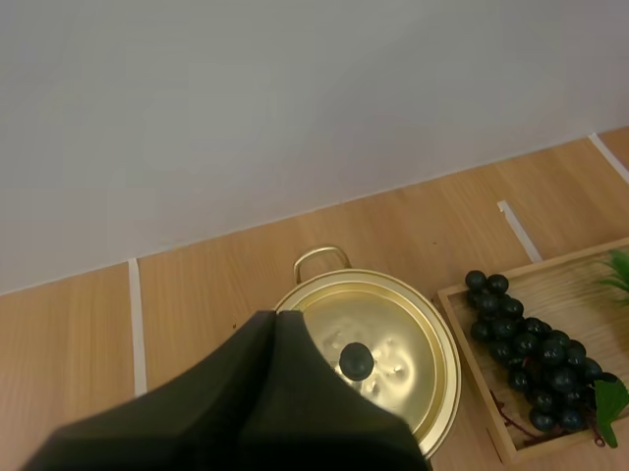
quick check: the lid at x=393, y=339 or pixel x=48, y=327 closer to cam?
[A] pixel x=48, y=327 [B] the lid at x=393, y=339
[B]

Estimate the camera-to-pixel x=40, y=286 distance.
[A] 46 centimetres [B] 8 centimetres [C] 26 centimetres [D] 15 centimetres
[A]

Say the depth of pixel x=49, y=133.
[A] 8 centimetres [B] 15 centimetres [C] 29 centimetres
[C]

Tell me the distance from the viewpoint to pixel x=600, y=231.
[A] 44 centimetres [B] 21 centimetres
[A]

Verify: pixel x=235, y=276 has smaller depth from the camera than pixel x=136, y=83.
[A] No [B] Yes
[A]

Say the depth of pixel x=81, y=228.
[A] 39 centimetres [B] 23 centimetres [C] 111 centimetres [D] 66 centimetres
[A]

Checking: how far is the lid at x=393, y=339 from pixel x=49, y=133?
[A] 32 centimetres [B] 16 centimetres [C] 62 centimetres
[A]

